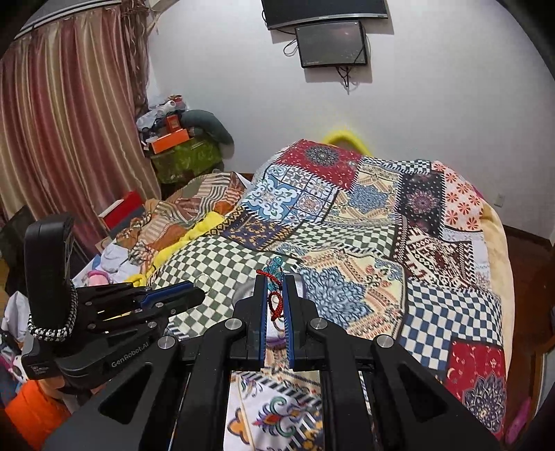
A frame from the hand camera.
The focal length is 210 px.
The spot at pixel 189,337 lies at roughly 10.4 in from the camera.
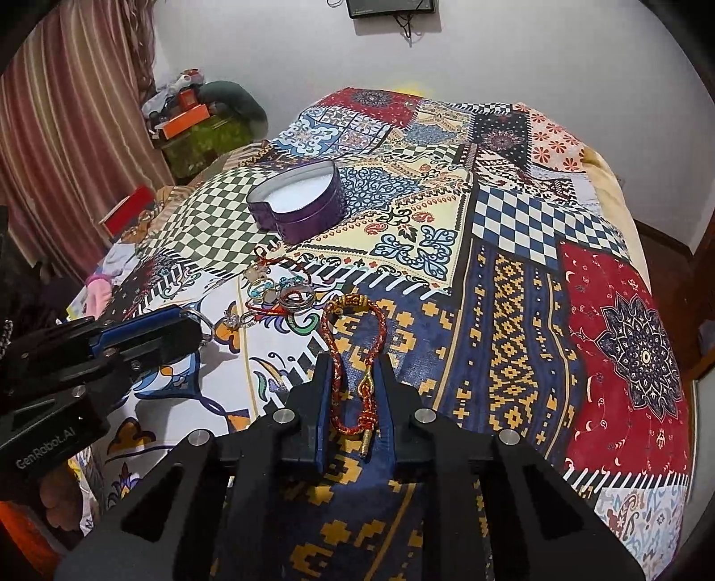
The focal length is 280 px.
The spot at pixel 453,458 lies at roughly 2.3 in from the camera.
